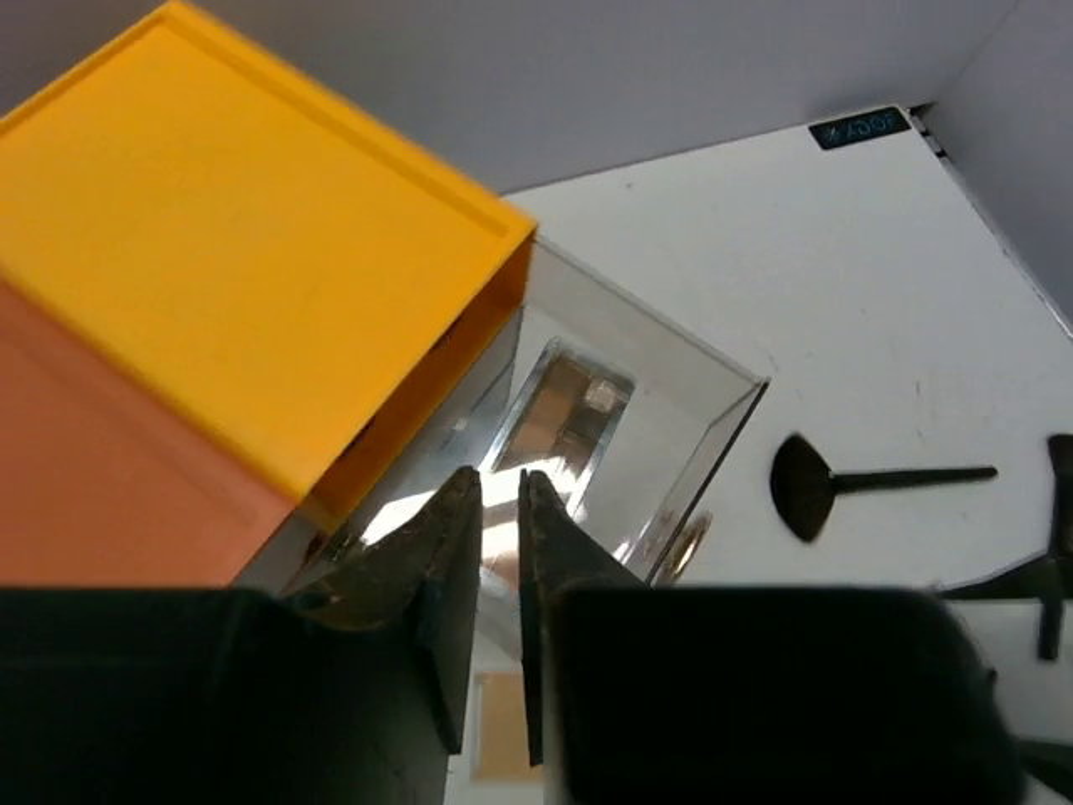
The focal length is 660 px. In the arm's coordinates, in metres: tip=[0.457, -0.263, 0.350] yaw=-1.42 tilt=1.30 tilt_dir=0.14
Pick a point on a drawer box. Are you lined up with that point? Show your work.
Drawer box: pixel (295, 277)
Where the gripper would land, going straight down: (491, 565)
Gap right in the picture ~ -0.087 m
Gap up in the picture ~ 0.118 m
Picture right, in the arm's axes = (cos(yaw), sin(yaw)) = (cos(-1.42), sin(-1.42)) = (0.150, -0.989)
Picture up, in the arm's axes = (-sin(yaw), cos(yaw)) = (0.989, 0.150)
Move = gap right * picture right + gap up * picture up = -0.087 * (0.150, -0.989) + 0.118 * (0.989, 0.150) = (0.104, 0.104) m
Goal = tip + move = (0.457, -0.263) + (0.104, 0.104) = (0.561, -0.159) m
Length of the move = sqrt(0.104**2 + 0.104**2) = 0.147 m
Lined up (within 0.02 m)? 0.147 >= 0.02, so no
